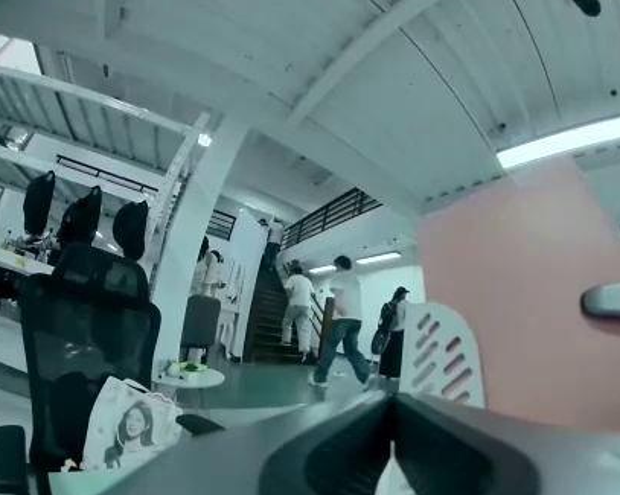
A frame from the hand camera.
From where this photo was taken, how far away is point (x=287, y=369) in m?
3.20 m.
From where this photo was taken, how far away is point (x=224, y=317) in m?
3.69 m.
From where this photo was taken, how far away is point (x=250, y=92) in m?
2.00 m.
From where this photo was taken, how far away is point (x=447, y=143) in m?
1.93 m.
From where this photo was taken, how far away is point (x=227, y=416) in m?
1.52 m.
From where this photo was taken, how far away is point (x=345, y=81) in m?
1.74 m.
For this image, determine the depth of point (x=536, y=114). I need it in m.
1.20 m.
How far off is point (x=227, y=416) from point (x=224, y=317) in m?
2.28 m.
